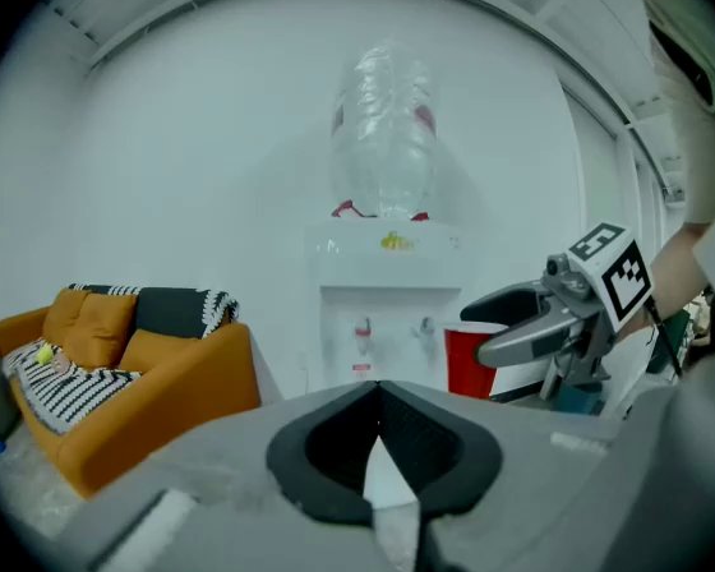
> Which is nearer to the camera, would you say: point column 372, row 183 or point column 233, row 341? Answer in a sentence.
It's point column 372, row 183.
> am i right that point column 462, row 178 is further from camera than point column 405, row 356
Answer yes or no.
Yes.
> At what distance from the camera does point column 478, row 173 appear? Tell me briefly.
Looks like 638 millimeters.
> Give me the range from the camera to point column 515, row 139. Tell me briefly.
About 602 millimeters.
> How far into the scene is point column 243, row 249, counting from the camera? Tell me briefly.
Estimated at 666 millimeters.
